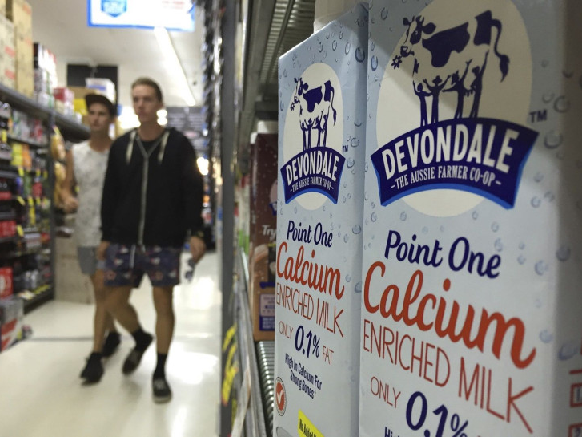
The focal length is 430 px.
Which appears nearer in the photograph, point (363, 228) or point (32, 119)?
point (363, 228)

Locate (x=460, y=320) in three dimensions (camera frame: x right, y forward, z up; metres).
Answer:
(0.10, 0.24, -0.06)

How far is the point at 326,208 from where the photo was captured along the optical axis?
39 cm

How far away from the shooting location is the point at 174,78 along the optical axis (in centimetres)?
956

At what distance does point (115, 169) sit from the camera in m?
2.34

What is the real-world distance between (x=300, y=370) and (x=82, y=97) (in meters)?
6.32

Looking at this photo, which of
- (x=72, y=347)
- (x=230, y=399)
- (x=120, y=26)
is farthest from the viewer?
(x=120, y=26)

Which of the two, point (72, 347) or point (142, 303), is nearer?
point (72, 347)

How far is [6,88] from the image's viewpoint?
3408 millimetres

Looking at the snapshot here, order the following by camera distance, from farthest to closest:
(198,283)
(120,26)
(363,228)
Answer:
(198,283) > (120,26) > (363,228)

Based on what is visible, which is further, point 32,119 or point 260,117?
point 32,119

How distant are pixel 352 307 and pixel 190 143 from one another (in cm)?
208

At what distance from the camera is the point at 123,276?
2234 millimetres

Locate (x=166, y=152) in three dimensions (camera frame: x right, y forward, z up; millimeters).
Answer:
(-647, 2225, 340)

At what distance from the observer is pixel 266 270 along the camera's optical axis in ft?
2.98

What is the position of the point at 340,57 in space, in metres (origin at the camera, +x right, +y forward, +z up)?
(0.04, 0.37, 0.14)

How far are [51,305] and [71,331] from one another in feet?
3.13

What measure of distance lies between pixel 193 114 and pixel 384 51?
422 inches

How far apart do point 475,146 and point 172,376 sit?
2.70 m

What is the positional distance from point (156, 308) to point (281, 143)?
6.53 ft

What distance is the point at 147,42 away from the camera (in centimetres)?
725

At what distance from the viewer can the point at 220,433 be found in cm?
178

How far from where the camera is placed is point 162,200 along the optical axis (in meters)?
2.18
